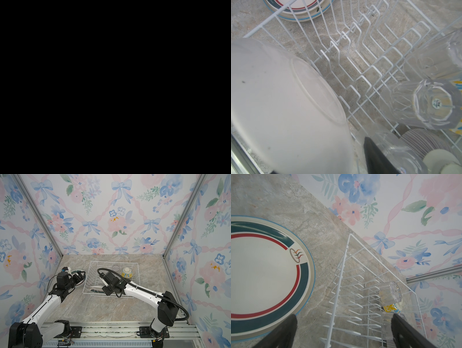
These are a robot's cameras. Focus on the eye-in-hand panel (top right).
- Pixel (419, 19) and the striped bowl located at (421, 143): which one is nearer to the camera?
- The striped bowl located at (421, 143)
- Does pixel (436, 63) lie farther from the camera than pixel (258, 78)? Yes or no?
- Yes
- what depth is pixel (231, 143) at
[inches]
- 7.9 inches
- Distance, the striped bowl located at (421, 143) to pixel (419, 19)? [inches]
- 11.9 inches
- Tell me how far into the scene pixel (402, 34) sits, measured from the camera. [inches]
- 11.4 inches
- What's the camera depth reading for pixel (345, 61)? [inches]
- 10.2 inches
